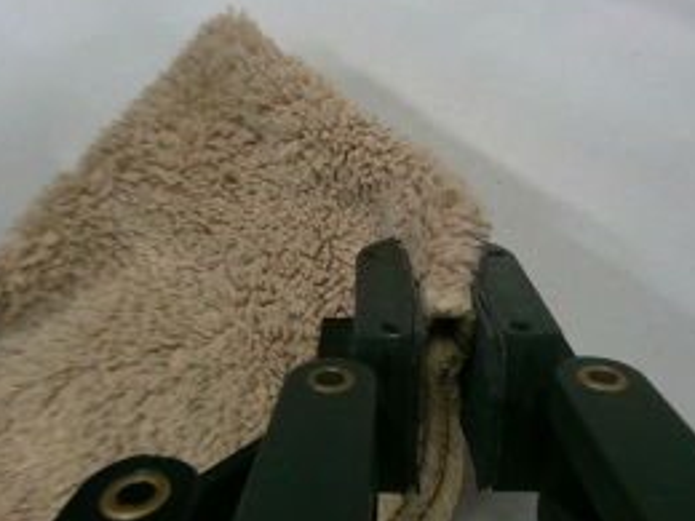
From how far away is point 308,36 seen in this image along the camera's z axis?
195mm

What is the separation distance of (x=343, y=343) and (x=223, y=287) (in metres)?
0.043

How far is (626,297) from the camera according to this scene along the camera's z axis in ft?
0.394

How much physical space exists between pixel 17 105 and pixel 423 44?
0.159 metres

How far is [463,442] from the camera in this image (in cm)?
9.1

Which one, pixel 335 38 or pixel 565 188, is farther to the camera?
pixel 335 38

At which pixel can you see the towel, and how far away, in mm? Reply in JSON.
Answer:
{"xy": [201, 249], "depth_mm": 135}

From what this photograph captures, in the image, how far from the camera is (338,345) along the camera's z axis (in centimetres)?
9.0

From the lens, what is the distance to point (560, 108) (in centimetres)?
14.9

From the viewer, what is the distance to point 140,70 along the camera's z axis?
215 mm

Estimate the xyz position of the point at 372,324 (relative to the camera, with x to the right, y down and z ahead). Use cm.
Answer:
(0.4, 0.9, 7.8)

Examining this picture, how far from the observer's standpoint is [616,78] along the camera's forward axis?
148 mm

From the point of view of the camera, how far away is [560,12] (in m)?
0.165

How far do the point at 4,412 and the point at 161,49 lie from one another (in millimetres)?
144

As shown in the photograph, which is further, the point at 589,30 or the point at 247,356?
the point at 589,30

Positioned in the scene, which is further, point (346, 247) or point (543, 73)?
point (543, 73)

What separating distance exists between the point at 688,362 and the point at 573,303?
0.025 m

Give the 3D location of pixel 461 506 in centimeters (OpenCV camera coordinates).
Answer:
(2.0, 4.3, 10.1)
